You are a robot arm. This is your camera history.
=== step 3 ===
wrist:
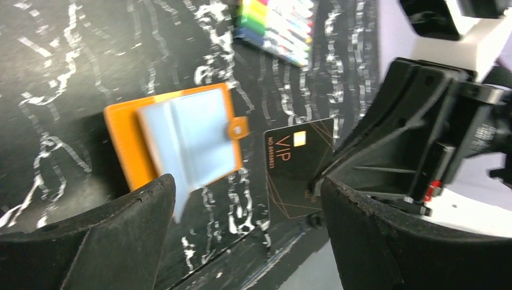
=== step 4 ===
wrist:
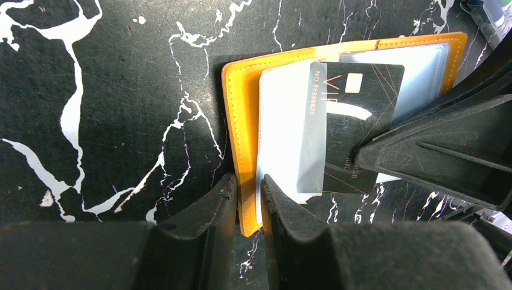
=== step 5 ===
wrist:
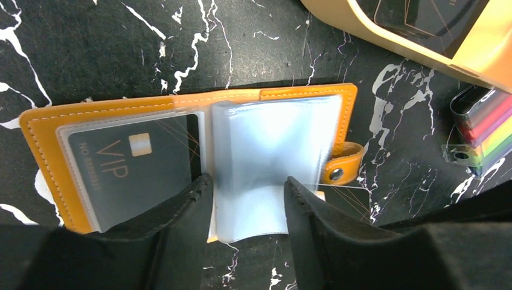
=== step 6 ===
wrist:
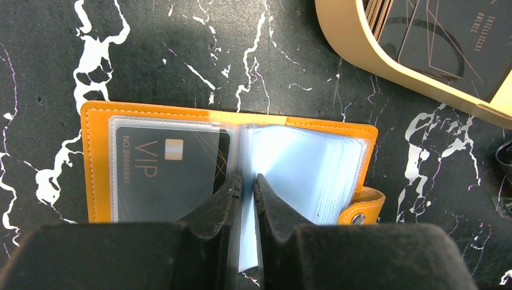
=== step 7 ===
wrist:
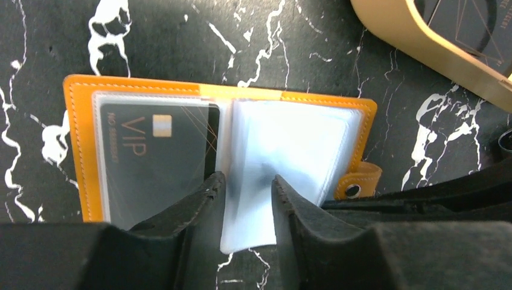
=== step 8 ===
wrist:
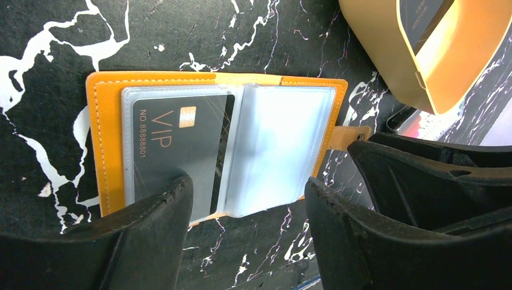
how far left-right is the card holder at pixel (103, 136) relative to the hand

It comes to 0.061 metres to the left.

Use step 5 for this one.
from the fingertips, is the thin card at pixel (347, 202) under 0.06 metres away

No

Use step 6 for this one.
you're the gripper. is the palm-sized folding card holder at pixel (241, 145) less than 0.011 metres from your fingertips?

No

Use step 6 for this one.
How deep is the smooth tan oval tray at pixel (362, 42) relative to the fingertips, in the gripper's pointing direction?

Looks like 0.010 metres.

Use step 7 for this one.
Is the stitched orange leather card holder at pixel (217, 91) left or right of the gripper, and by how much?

For the stitched orange leather card holder at pixel (217, 91): 0.014 metres to the left.

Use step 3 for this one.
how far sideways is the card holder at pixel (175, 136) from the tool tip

It comes to 0.069 metres to the left.

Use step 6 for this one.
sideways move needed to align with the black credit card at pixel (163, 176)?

It's 0.042 metres to the left.

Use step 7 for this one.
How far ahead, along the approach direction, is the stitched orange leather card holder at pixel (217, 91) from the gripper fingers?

That'd be 0.023 metres.

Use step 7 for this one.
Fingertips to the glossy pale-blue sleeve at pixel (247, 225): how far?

I estimate 0.032 metres.

